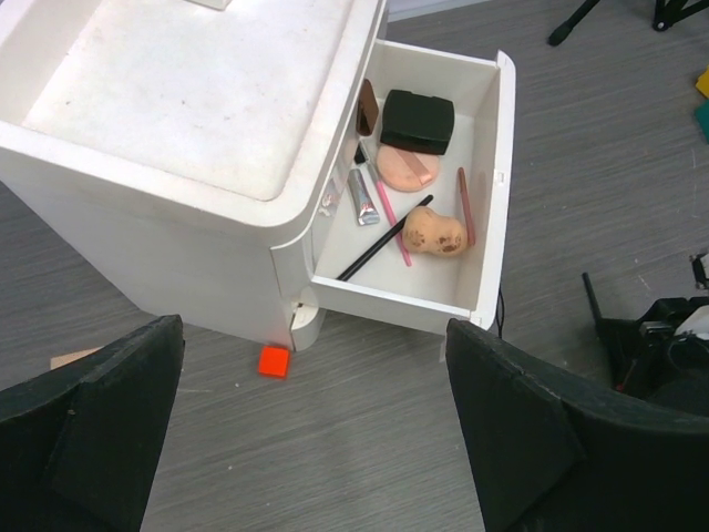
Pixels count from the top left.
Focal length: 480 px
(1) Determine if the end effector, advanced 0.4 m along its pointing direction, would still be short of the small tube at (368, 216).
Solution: no
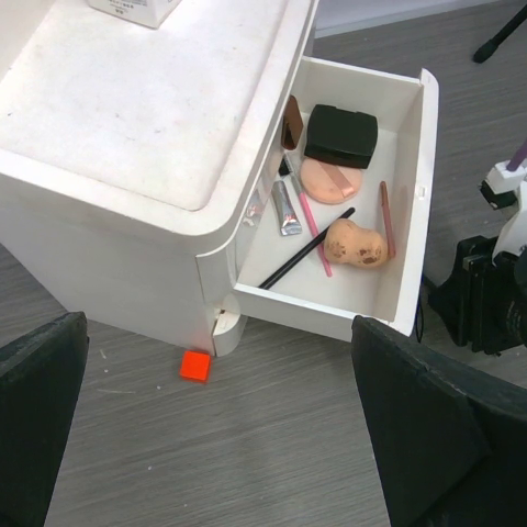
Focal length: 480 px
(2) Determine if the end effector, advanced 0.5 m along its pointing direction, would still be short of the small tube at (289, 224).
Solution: no
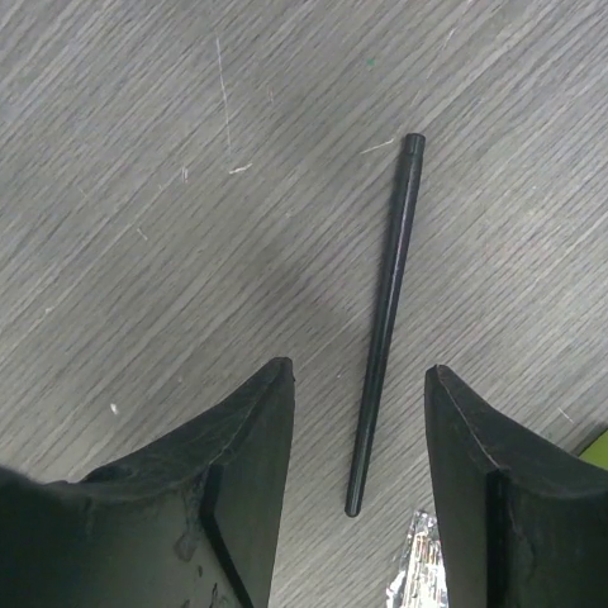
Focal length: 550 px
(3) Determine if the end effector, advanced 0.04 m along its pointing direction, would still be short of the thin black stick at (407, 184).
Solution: yes
